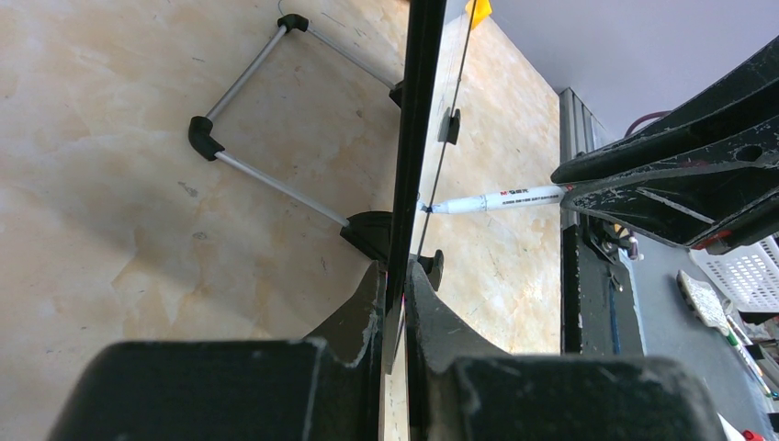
required lateral move for the white marker seen at (539,195): Right
the white marker seen at (539,195) forward separation from the jaw tips along the tool axis: 3 in
